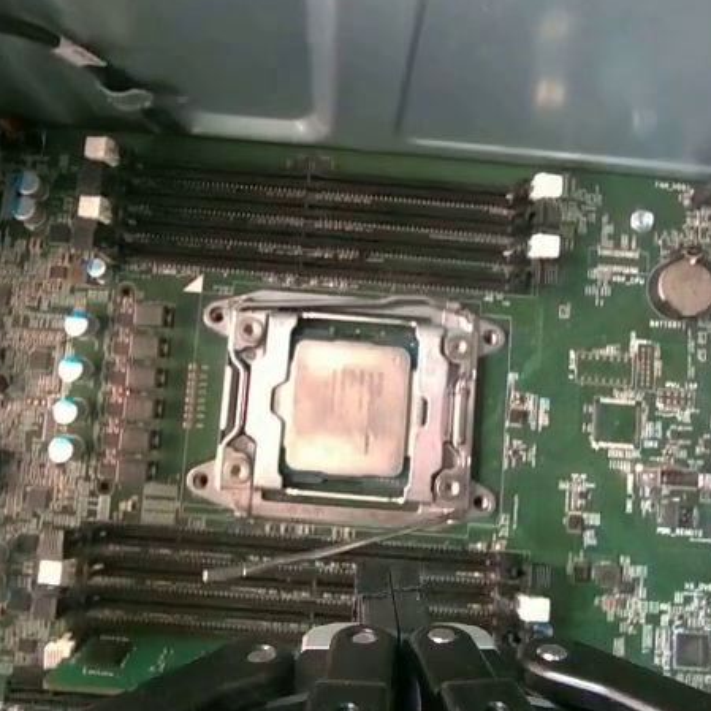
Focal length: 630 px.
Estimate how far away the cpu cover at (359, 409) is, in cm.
20.7
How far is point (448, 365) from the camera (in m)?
0.21
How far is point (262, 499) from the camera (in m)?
0.21
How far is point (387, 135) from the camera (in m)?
0.21
